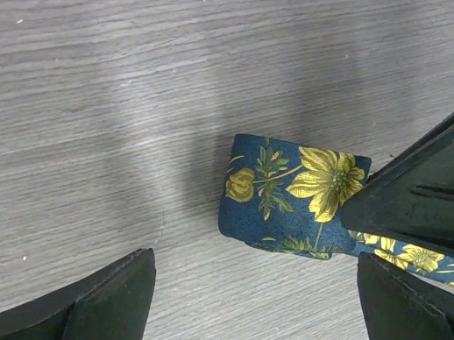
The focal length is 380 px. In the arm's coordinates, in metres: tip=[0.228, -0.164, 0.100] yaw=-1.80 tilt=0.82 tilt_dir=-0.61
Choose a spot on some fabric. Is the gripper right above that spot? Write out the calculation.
Fabric: at (290, 180)
Where the gripper would land: (217, 233)
Gap right in the image ≈ 0.028 m
Gap up in the image ≈ 0.029 m
Image right, in the arm's axes = (cos(yaw), sin(yaw)) = (cos(-1.80), sin(-1.80)) = (-0.227, -0.974)
Image up, in the arm's axes = (-sin(yaw), cos(yaw)) = (0.974, -0.227)
Move = gap right · image right + gap up · image up = 0.028 · (-0.227, -0.974) + 0.029 · (0.974, -0.227) = (0.022, -0.034) m
Goal = tip + move = (0.228, -0.164) + (0.022, -0.034) = (0.250, -0.198) m
Distance to move = √(0.022² + (-0.034)²) = 0.040 m
Lined up (within 0.02 m)? 0.040 ≥ 0.02, so no
